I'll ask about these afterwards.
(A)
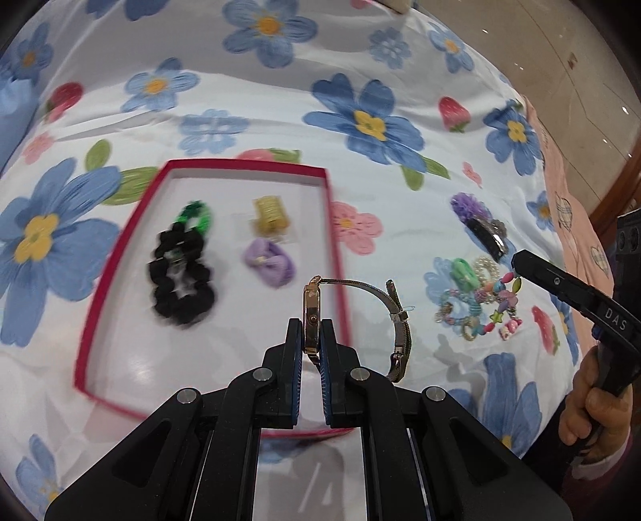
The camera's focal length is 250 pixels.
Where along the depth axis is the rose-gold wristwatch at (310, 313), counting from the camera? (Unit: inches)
roughly 4.6 inches
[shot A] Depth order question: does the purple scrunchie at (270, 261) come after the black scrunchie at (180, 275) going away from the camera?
yes
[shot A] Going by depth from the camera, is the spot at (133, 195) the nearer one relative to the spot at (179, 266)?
no
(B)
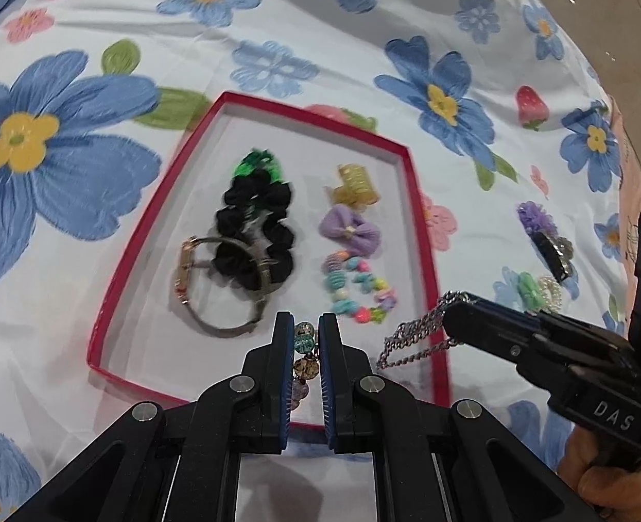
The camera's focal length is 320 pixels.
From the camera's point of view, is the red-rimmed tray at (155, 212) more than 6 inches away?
yes
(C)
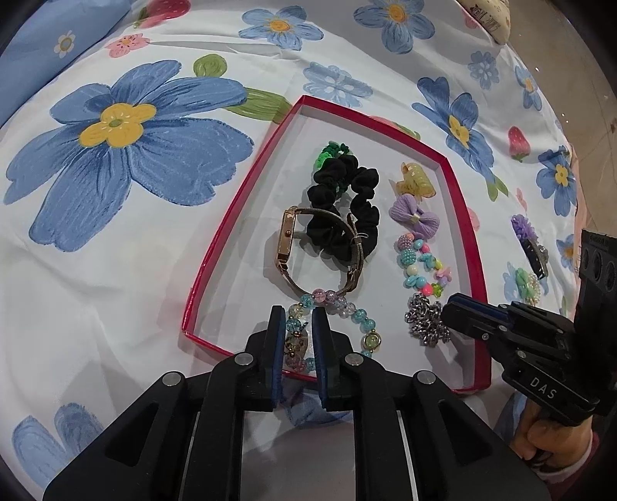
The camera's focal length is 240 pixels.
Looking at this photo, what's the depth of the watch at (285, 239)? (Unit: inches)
roughly 5.5 inches
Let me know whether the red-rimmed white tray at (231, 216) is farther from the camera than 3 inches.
yes
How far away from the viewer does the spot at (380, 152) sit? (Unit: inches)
roughly 10.4 inches
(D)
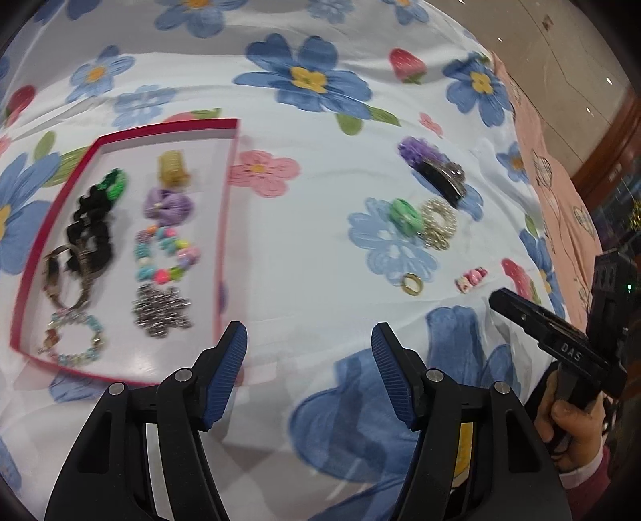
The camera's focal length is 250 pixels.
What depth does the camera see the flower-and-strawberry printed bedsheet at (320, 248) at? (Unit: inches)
roughly 8.7 inches
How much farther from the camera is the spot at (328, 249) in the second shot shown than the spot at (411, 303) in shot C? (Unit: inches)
3.4 inches
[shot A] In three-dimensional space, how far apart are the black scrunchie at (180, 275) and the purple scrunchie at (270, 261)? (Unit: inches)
roughly 3.2 inches
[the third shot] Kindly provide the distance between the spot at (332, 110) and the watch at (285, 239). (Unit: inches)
roughly 8.4 inches
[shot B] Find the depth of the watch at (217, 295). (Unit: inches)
roughly 7.8 inches
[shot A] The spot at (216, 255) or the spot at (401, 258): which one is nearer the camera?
the spot at (216, 255)
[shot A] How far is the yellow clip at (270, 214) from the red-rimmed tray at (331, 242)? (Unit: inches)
roughly 2.6 inches
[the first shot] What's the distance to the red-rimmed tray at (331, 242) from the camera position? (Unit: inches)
roughly 9.8 inches
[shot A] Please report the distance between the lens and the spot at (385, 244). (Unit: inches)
roughly 11.2 inches
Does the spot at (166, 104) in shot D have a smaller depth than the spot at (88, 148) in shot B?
no
